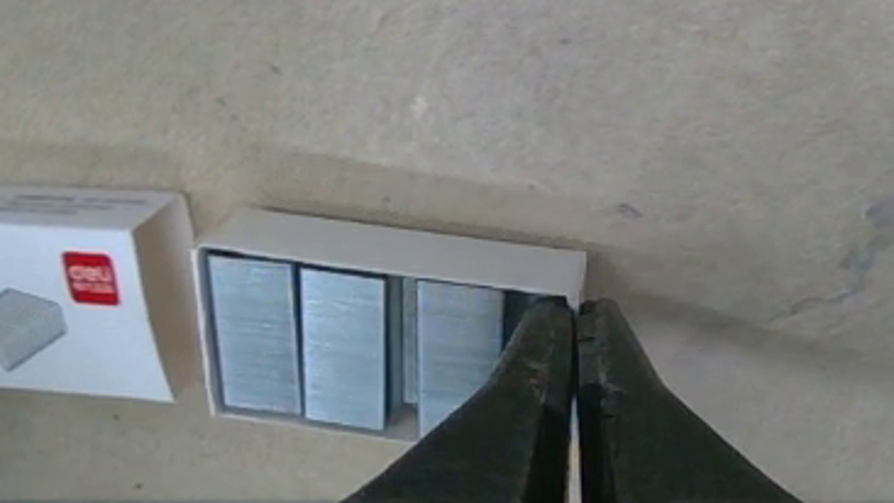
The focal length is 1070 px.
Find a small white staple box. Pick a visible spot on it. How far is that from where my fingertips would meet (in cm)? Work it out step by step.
Where the fingertips would meet: at (575, 319), depth ≈ 15.0 cm
Small white staple box: at (15, 284), depth ≈ 16.0 cm
Ahead = object depth − fingertip depth = 16.0 − 15.0 = 1.0 cm
Right of the fingertips ≈ -8.5 cm
Down from the fingertips ≈ -0.4 cm
Distance = √(ahead² + right² + down²) = √(1.0² + (-8.5)² + (-0.4)²) = 8.6 cm
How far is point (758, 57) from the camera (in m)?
0.14
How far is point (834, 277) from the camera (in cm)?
15.2
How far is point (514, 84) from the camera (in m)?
0.15
